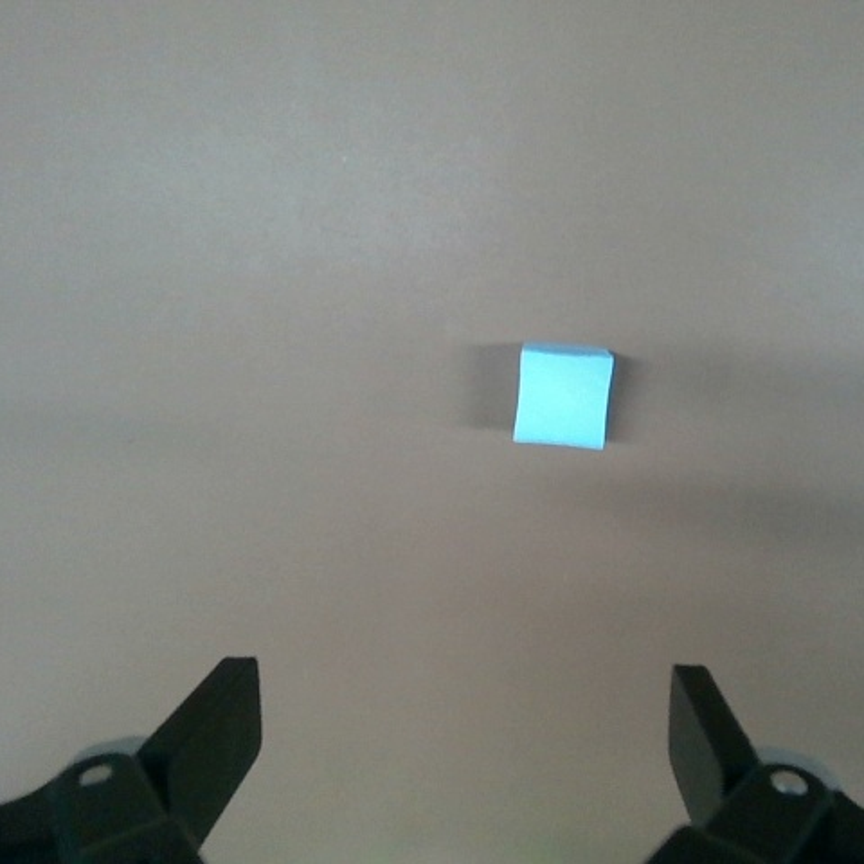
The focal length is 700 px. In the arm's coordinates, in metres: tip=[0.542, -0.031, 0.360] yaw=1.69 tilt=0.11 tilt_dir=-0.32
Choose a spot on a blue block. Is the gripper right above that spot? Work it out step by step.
Blue block: pixel (566, 378)
Where the gripper would land: (516, 446)
Offset right in the image ≈ 0.033 m
Offset up in the image ≈ 0.045 m
Image right, in the arm's axes = (cos(yaw), sin(yaw)) = (cos(1.69), sin(1.69)) = (-0.119, 0.993)
Image up, in the arm's axes = (-sin(yaw), cos(yaw)) = (-0.993, -0.119)
Move = offset right · image right + offset up · image up = 0.033 · (-0.119, 0.993) + 0.045 · (-0.993, -0.119) = (-0.049, 0.027) m
Goal = tip + move = (0.542, -0.031) + (-0.049, 0.027) = (0.493, -0.004) m
Distance to move = √((-0.049)² + 0.027²) = 0.056 m
Lined up (within 0.02 m)? 0.056 ≥ 0.02, so no
